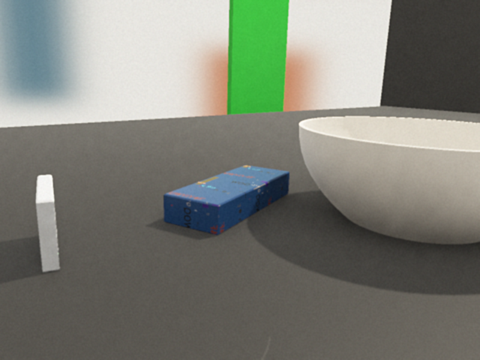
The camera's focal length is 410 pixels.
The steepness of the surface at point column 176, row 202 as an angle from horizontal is 90°.
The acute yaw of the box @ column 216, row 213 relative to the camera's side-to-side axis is 60°.
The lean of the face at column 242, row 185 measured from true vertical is 90°.
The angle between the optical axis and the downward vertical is 76°.
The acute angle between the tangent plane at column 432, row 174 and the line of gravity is 11°.
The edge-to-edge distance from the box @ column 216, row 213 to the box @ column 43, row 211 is 6.2 centimeters.
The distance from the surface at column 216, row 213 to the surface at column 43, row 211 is 9.2 centimeters.
